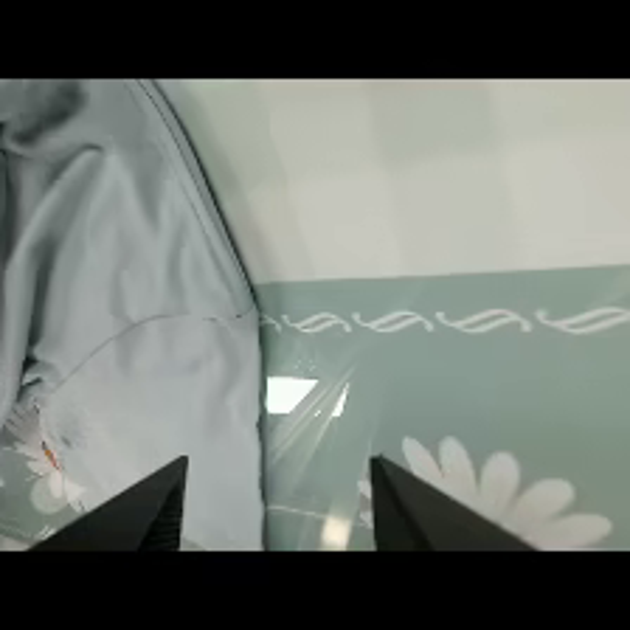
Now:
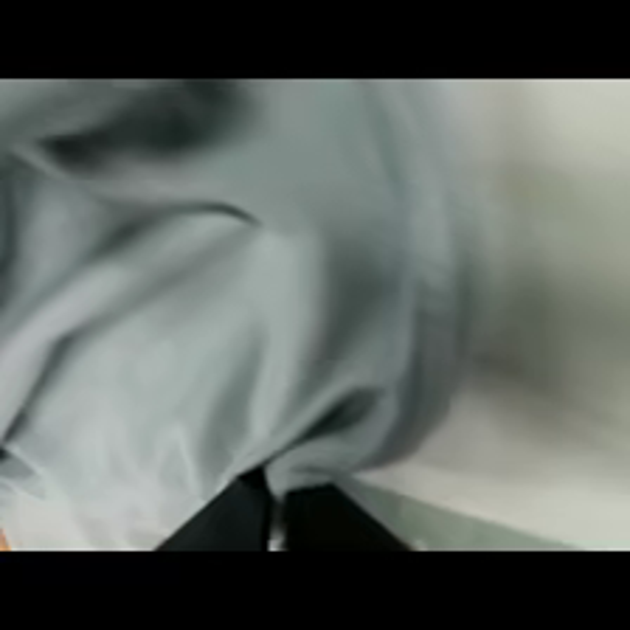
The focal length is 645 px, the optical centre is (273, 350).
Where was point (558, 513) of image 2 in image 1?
[277, 254]
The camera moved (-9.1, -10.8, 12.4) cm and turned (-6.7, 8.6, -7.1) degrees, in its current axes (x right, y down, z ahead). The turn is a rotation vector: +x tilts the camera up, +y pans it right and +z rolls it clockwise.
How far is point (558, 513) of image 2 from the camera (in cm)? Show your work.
Same point in image 1: (277, 254)
Lens distortion: small
Corrected for the turn = (277, 254) rotated by (6.7, -8.6, 7.1) degrees = (196, 169)
Shift in x = 196 − 558 = -362 px
Pixels from centre = 196 − 273 = -77 px
Depth = (focal length × move right − pixels from centre × move ahead) ÷ shift = (645 × (-9.1) − (-77) × 12.4) ÷ (-362) = (-5869.5 − (-954.8)) ÷ (-362) = -4914.7 ÷ (-362) = 13.6 cm
